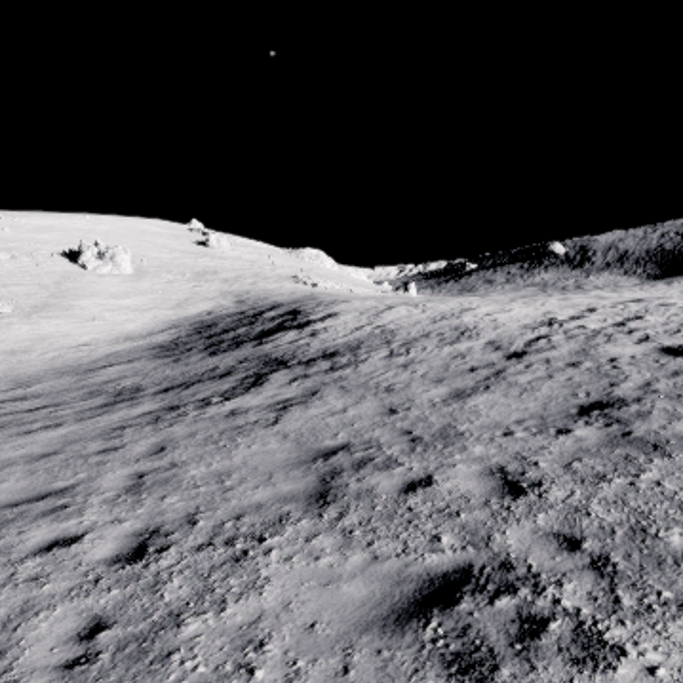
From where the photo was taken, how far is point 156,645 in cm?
463

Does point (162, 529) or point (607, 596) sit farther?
point (162, 529)

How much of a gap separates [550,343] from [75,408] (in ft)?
39.6

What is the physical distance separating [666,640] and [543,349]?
11.5 m

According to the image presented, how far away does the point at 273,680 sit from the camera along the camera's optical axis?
4182 millimetres

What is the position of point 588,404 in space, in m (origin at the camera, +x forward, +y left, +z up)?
(10.36, -3.79, -0.94)

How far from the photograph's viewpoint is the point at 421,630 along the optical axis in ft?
15.3

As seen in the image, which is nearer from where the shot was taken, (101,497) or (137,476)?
(101,497)

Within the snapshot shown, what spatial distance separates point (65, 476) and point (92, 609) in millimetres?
4415

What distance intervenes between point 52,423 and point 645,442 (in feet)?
37.5

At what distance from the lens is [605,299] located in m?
26.1

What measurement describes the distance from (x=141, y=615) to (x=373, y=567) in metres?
2.02

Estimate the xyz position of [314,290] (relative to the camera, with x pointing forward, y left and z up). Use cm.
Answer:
(5404, 267, 466)

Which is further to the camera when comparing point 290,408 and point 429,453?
point 290,408

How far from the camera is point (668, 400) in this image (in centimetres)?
1010

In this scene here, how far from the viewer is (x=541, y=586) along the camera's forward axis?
515 centimetres

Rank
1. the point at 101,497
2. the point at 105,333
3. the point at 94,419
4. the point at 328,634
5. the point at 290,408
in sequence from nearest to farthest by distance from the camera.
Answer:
the point at 328,634
the point at 101,497
the point at 290,408
the point at 94,419
the point at 105,333

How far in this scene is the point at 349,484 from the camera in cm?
776

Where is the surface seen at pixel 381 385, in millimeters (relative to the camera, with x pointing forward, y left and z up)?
(13589, -765, -912)

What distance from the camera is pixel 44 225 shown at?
70.8 m

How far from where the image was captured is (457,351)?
54.3ft

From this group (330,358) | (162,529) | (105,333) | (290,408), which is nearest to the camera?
(162,529)

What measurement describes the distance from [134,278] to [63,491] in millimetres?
49861
